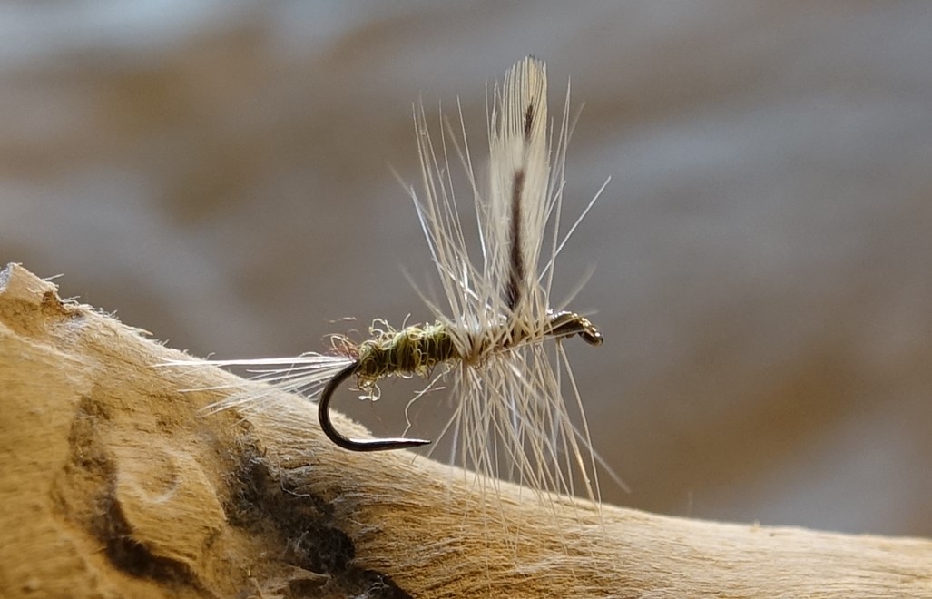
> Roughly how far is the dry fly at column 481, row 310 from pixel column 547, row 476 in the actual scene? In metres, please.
~0.008 metres.
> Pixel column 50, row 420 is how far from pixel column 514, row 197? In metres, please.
~0.019 metres.
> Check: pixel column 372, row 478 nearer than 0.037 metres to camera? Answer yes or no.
No.
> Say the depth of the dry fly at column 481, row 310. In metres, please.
~0.053 metres.
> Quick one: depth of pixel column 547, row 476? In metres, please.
~0.055 metres.
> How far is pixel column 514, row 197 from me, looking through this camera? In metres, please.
~0.052 metres.
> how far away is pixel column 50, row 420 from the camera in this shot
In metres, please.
~0.047 metres.
